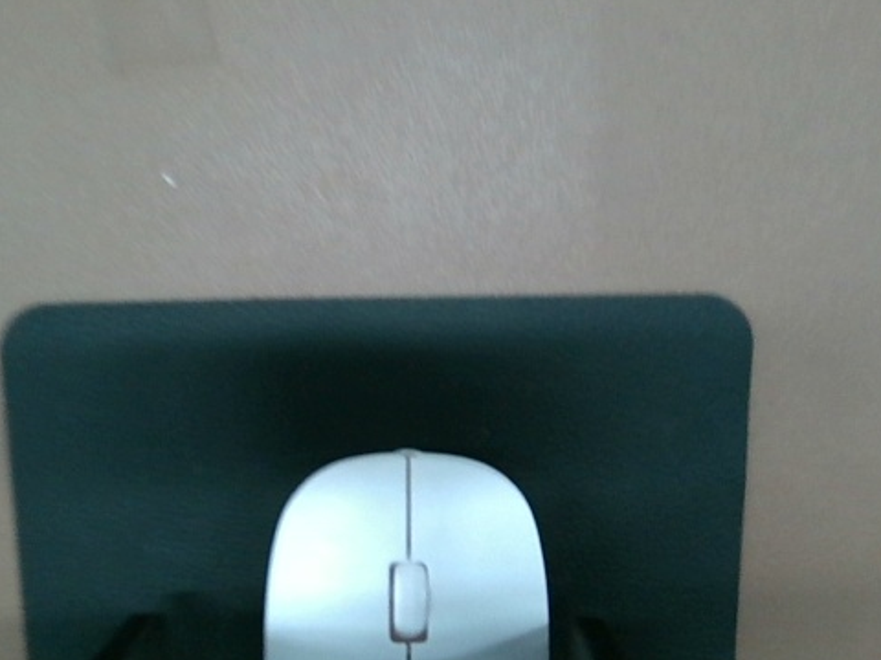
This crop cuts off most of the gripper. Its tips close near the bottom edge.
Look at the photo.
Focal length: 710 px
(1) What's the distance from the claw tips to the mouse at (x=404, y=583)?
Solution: ~1.1 inches.
